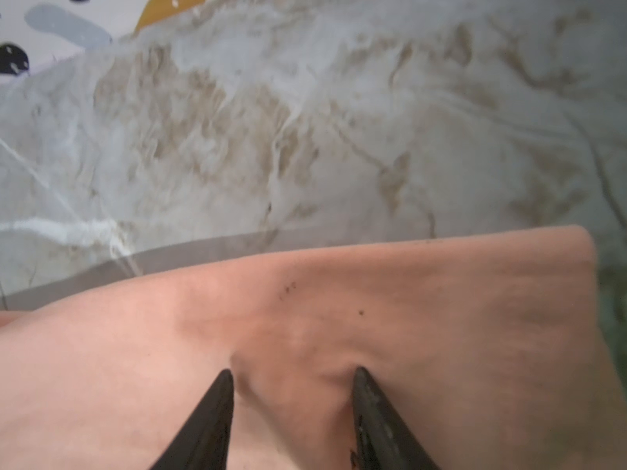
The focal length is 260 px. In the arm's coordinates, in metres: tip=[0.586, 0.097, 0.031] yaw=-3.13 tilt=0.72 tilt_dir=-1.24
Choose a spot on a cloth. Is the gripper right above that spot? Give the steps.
Cloth: pixel (76, 384)
Spot straight below the gripper: (292, 381)
Error right in the picture ≈ -0.102 m
Error up in the picture ≈ -0.008 m
Picture right, in the arm's axes = (cos(yaw), sin(yaw)) = (cos(-3.13), sin(-3.13)) = (-1.000, -0.012)
Picture up, in the arm's axes = (-sin(yaw), cos(yaw)) = (0.012, -1.000)
Move = error right × picture right + error up × picture up = -0.102 × (-1.000, -0.012) + (-0.008) × (0.012, -1.000) = (0.102, 0.009) m
New position = tip + move = (0.586, 0.097) + (0.102, 0.009) = (0.688, 0.106) m
Distance to move = √(0.102² + 0.009²) = 0.102 m
Lined up (within 0.02 m)? 0.102 ≥ 0.02, so no
